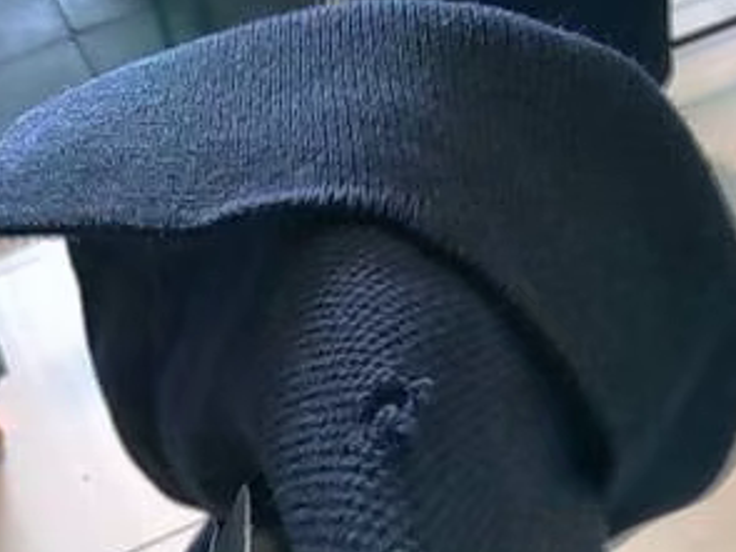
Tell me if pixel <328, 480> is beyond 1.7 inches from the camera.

yes

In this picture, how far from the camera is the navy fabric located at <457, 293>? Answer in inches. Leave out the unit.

2.9

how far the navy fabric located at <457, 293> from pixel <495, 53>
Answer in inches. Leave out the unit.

1.2

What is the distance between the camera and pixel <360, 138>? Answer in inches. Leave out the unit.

3.3

